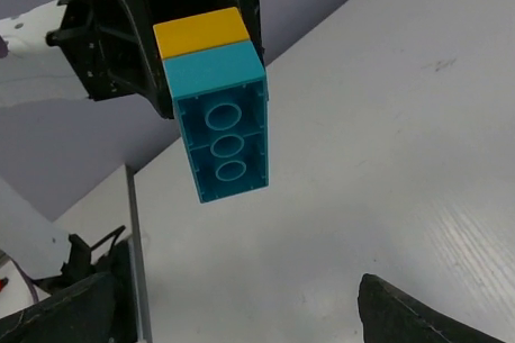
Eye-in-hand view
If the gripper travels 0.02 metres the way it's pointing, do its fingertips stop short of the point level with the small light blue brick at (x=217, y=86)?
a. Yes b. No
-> a
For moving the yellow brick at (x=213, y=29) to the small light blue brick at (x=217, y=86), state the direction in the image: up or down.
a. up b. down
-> b
